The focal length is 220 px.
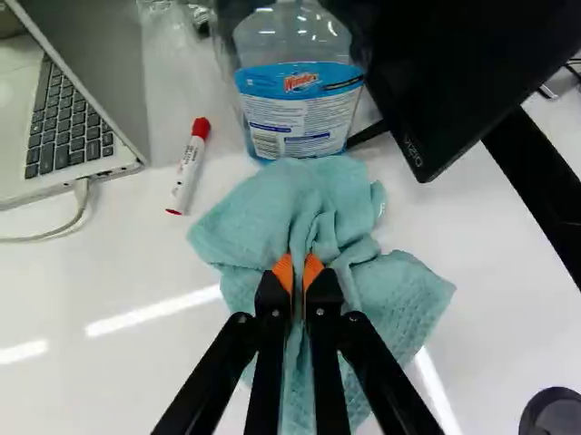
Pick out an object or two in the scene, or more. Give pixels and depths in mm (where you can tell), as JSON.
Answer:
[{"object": "marker", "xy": [187, 170], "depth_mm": 231}, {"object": "soft green-blue cloth towel", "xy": [398, 294]}, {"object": "table", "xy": [109, 281], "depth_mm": 207}, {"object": "bottle", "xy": [296, 113], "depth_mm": 170}, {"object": "green towel", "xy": [244, 226]}]

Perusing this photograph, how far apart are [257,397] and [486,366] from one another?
22.0 cm

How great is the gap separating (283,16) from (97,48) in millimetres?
184

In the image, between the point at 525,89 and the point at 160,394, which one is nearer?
the point at 525,89

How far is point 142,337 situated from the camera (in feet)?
0.631

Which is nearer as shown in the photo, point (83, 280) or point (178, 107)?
point (83, 280)

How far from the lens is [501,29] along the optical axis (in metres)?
0.106

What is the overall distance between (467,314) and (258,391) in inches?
8.33

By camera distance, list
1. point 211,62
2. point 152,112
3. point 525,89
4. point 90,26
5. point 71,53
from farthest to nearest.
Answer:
point 211,62 → point 152,112 → point 90,26 → point 71,53 → point 525,89

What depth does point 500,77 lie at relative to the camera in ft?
0.378

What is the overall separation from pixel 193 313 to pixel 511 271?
1.039ft

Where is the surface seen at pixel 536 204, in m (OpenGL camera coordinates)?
(0.282, 0.026, -0.250)

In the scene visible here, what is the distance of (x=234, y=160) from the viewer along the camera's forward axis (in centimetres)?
25.3

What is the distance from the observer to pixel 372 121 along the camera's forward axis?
273mm

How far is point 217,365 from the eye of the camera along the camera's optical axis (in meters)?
0.098

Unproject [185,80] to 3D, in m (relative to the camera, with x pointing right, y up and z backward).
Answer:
(-0.155, 0.200, -0.294)

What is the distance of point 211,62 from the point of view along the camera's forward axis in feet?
0.995

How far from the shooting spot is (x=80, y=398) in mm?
174
